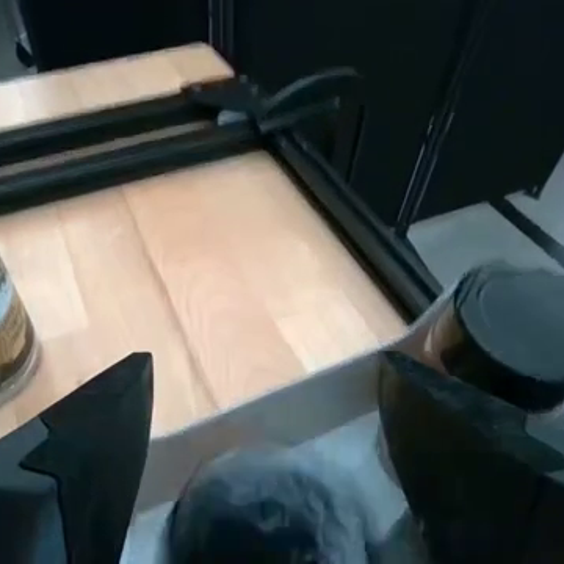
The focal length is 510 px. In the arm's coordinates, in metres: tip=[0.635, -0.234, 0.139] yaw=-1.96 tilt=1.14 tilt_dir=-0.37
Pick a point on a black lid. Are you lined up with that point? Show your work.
Black lid: pixel (536, 347)
Spot straight below the gripper: (259, 562)
Gap right in the image ≈ 0.079 m
Gap up in the image ≈ 0.024 m
Image right, in the arm's axes = (cos(yaw), sin(yaw)) = (cos(-1.96), sin(-1.96)) = (-0.379, -0.925)
Image up, in the arm's axes = (-sin(yaw), cos(yaw)) = (0.925, -0.379)
Move = gap right × image right + gap up × image up = 0.079 × (-0.379, -0.925) + 0.024 × (0.925, -0.379) = (-0.008, -0.082) m
New position = tip + move = (0.635, -0.234) + (-0.008, -0.082) = (0.627, -0.316) m
Distance to move = √((-0.008)² + (-0.082)²) = 0.082 m
Lined up (within 0.02 m)? 0.082 ≥ 0.02, so no
